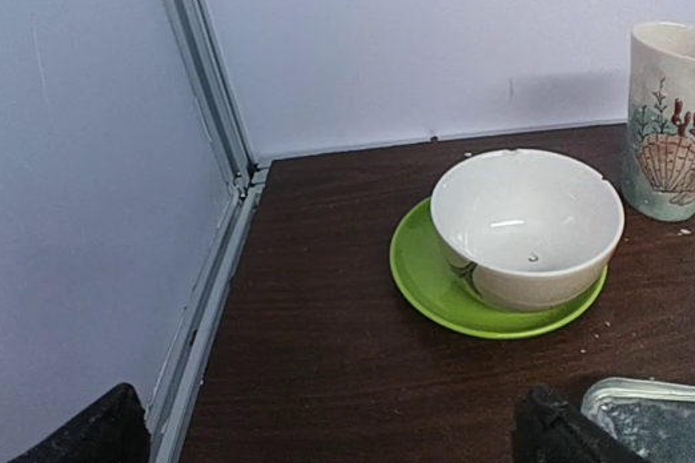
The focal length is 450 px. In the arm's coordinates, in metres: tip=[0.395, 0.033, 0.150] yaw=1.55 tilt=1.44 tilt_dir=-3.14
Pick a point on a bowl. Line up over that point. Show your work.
Bowl: at (529, 221)
Spot straight below the gripper: below the image
Gap right in the image ≈ 0.122 m
Gap up in the image ≈ 0.184 m
Image right, in the arm's axes = (cos(yaw), sin(yaw)) = (cos(1.55), sin(1.55)) = (0.021, 1.000)
Image up, in the arm's axes = (-sin(yaw), cos(yaw)) = (-1.000, 0.021)
Move = gap right × image right + gap up × image up = 0.122 × (0.021, 1.000) + 0.184 × (-1.000, 0.021) = (-0.181, 0.126) m
New position = tip + move = (0.395, 0.033) + (-0.181, 0.126) = (0.214, 0.159) m
Distance to move = √((-0.181)² + 0.126²) = 0.221 m
Lined up before the move (within 0.02 m)? 0.221 ≥ 0.02, so no
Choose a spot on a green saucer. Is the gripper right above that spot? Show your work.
Green saucer: at (425, 278)
Spot straight below the gripper: below the image
Gap right in the image ≈ 0.042 m
Gap up in the image ≈ 0.161 m
Image right, in the arm's axes = (cos(yaw), sin(yaw)) = (cos(1.55), sin(1.55)) = (0.021, 1.000)
Image up, in the arm's axes = (-sin(yaw), cos(yaw)) = (-1.000, 0.021)
Move = gap right × image right + gap up × image up = 0.042 × (0.021, 1.000) + 0.161 × (-1.000, 0.021) = (-0.160, 0.045) m
New position = tip + move = (0.395, 0.033) + (-0.160, 0.045) = (0.235, 0.078) m
Distance to move = √((-0.160)² + 0.045²) = 0.166 m
Lined up (within 0.02 m)? 0.166 ≥ 0.02, so no
